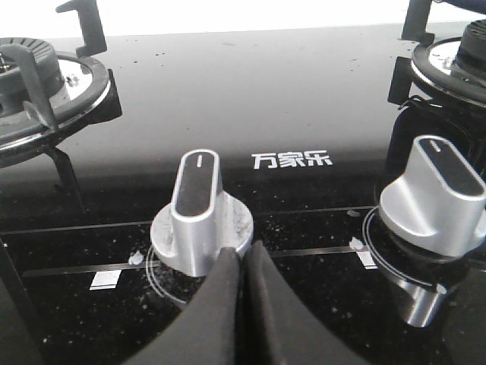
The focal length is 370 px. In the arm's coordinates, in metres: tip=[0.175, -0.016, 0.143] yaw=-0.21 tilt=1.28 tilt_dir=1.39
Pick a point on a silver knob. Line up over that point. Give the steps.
Silver knob: pixel (199, 217)
Where the gripper would land: (245, 334)
Offset right in the picture ~ -0.015 m
Offset up in the picture ~ 0.019 m
Picture right, in the arm's axes = (cos(yaw), sin(yaw)) = (cos(-0.21), sin(-0.21)) = (0.978, -0.208)
Picture up, in the arm's axes = (-sin(yaw), cos(yaw)) = (0.208, 0.978)
Move = offset right * picture right + offset up * picture up = -0.015 * (0.978, -0.208) + 0.019 * (0.208, 0.978) = (-0.011, 0.022) m
Target = tip + move = (0.175, -0.016) + (-0.011, 0.022) = (0.164, 0.006) m
Distance to move = sqrt((-0.011)**2 + 0.022**2) = 0.025 m
Lined up before moving (within 0.02 m)? 0.025 >= 0.02, so no
